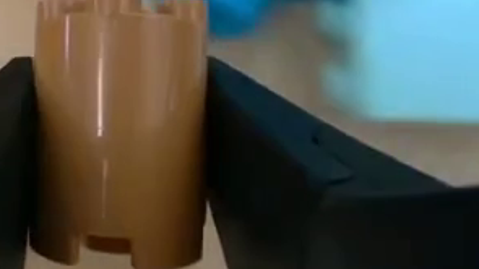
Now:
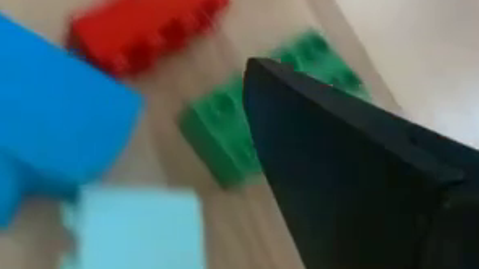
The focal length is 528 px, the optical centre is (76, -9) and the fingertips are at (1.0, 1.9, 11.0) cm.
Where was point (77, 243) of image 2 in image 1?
[349, 49]
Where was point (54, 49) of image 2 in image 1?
out of view
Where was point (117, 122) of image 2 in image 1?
out of view
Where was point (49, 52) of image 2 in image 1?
out of view
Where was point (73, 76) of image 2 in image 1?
out of view
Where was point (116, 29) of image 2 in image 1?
out of view
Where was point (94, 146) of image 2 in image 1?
out of view
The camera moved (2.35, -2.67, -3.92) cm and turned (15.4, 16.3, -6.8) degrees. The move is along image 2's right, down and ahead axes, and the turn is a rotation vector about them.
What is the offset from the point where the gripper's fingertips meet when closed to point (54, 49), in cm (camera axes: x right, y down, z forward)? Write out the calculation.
Match in image 1: out of view, so can't triangulate
Estimated depth ≈ 17.3 cm
Right of the camera = (x - centre x) · depth / focal length = (54 - 76) · 17.3 / 528 = -0.7 cm
Down from the camera = (y - centre y) · depth / focal length = (49 - (-9)) · 17.3 / 528 = 1.9 cm
From the fingertips = (right, down, depth) - fingertips = (-0.7, 1.9, 17.3) - (1.0, 1.9, 11.0) = (-1.7, 0.0, 6.3) cm
Is that point where the fingertips would close? no
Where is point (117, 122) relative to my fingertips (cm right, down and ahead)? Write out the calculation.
Match in image 1: out of view, so can't triangulate
Estimated depth ≈ 16.2 cm
Right of the camera = (x - centre x) · depth / focal length = (117 - 76) · 16.2 / 528 = 1.3 cm
Down from the camera = (y - centre y) · depth / focal length = (122 - (-9)) · 16.2 / 528 = 4.0 cm
From the fingertips = (right, down, depth) - fingertips = (1.3, 4.0, 16.2) - (1.0, 1.9, 11.0) = (0.3, 2.1, 5.2) cm
Is that point where the fingertips would close? no
